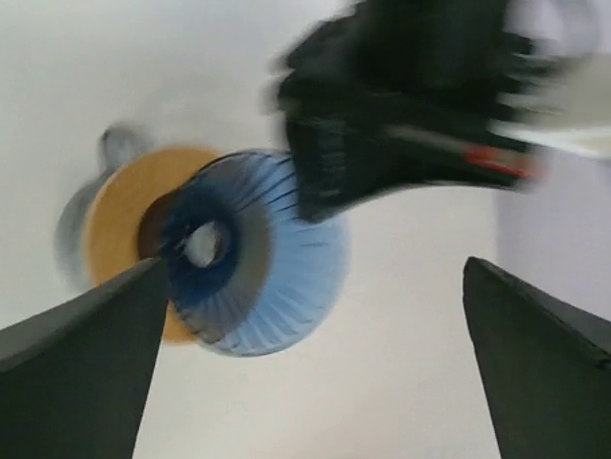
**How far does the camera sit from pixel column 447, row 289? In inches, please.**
It's 24.3 in away.

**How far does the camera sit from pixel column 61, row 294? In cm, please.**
About 37.9 cm.

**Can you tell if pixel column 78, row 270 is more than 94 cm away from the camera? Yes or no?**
no

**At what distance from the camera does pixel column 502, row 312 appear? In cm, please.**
Roughly 11.7 cm from the viewpoint.

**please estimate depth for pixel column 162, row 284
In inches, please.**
The camera is 5.8 in from pixel column 162, row 284.

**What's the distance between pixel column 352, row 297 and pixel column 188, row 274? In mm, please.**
I get 254 mm.

